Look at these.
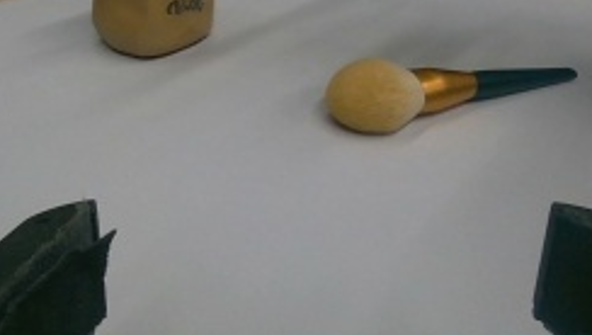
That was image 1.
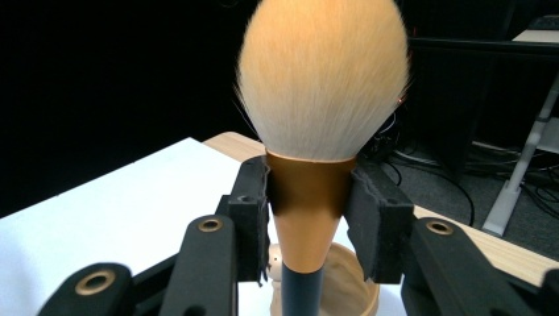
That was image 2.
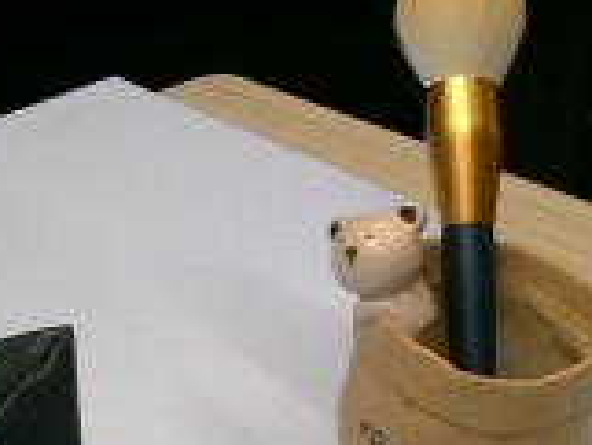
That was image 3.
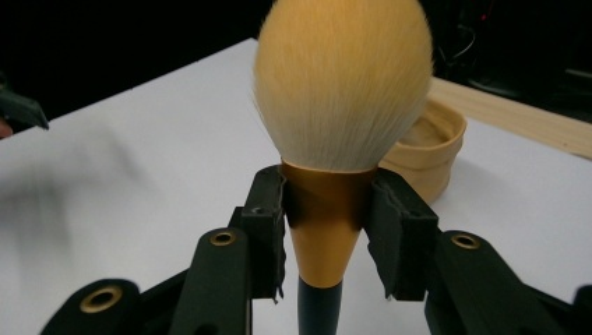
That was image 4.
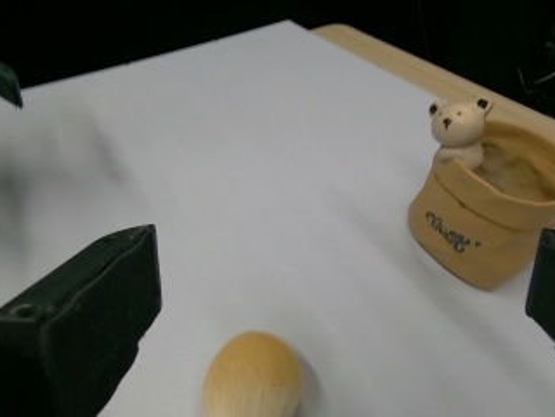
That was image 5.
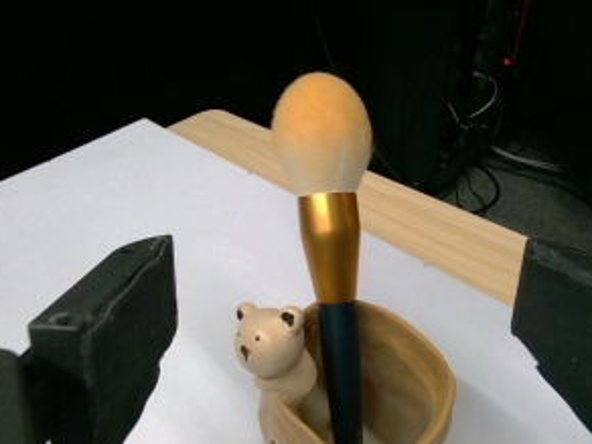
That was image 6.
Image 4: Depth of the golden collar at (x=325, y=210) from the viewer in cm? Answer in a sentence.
I'd say 8.5 cm.
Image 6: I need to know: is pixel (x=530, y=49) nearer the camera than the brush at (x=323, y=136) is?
No
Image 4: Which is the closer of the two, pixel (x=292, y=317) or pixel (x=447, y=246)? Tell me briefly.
Pixel (x=447, y=246), by the look of it.
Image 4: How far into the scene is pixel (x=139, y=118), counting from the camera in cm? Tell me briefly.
Roughly 43.6 cm from the viewpoint.
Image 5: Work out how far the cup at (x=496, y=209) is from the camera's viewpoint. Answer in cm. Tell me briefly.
Estimated at 18.2 cm.
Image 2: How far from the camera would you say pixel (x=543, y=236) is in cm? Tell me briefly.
110.8 cm.
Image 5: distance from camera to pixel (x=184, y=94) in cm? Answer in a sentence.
The depth is 43.4 cm.
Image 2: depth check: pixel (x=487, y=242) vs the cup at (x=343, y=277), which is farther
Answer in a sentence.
The farther one is pixel (x=487, y=242).
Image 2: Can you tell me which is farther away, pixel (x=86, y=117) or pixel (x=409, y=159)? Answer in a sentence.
That would be pixel (x=409, y=159).
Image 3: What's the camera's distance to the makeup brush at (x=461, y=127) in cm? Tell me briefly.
Roughly 25.1 cm from the viewpoint.
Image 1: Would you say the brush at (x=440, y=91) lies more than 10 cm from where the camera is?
Yes
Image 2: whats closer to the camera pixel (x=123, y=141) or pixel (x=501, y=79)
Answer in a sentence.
Pretty sure it's pixel (x=123, y=141).
